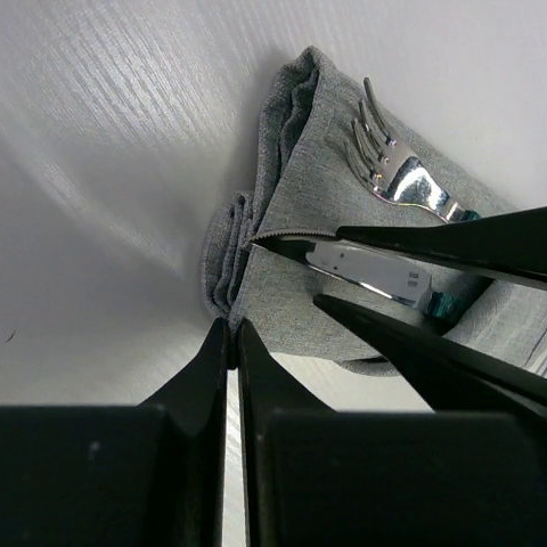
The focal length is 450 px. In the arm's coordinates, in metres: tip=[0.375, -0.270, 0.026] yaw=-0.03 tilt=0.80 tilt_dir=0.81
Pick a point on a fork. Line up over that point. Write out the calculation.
Fork: pixel (389, 168)
Going straight down, the gripper lands at: (214, 320)
Error right in the picture ≈ 0.069 m
Error up in the picture ≈ 0.051 m
Picture right, in the arm's axes = (cos(yaw), sin(yaw)) = (cos(-0.03), sin(-0.03)) = (1.000, -0.030)
Picture up, in the arm's axes = (-sin(yaw), cos(yaw)) = (0.030, 1.000)
Move = error right · picture right + error up · picture up = 0.069 · (1.000, -0.030) + 0.051 · (0.030, 1.000) = (0.071, 0.049) m
Target = tip + move = (0.375, -0.270) + (0.071, 0.049) = (0.446, -0.221) m
Distance to move = √(0.071² + 0.049²) = 0.086 m
Lined up before moving (within 0.02 m)? 0.086 ≥ 0.02, so no
